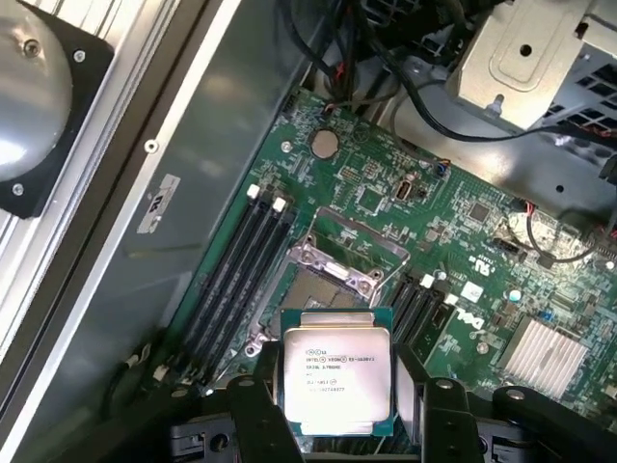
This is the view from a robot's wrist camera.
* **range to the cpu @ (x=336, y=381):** 13.5 cm
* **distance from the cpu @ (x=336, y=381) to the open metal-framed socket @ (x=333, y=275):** 14.1 cm
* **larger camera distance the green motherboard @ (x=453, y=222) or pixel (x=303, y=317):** the green motherboard @ (x=453, y=222)
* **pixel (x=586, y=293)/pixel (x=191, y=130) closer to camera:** pixel (x=191, y=130)
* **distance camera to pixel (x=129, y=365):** 25.4 cm
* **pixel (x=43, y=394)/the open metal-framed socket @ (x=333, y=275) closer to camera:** pixel (x=43, y=394)
